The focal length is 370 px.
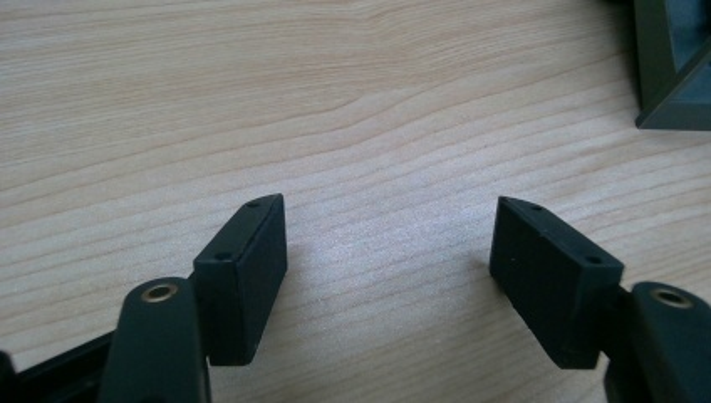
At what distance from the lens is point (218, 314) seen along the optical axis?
6.6 centimetres

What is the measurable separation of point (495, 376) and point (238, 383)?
0.225 feet

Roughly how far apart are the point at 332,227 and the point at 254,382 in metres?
0.049

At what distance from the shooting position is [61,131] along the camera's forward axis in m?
0.136

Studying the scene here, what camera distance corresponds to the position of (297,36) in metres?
0.162

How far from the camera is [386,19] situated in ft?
0.550

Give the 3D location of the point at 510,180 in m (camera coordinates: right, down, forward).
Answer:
(0.054, -0.007, 0.126)

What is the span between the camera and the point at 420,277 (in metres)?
0.110

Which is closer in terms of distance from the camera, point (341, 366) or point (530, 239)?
point (530, 239)

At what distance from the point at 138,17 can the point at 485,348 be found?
0.650 feet

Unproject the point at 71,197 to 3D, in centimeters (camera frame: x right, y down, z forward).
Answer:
(-9.7, -0.2, 12.3)

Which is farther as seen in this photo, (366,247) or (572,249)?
(366,247)

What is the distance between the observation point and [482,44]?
0.160 metres

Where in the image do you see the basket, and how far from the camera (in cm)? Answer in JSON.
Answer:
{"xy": [676, 76], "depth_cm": 12.0}

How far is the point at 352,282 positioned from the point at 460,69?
0.330 feet

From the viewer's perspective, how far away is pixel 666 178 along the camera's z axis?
4.96 inches

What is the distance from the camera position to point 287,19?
167 millimetres
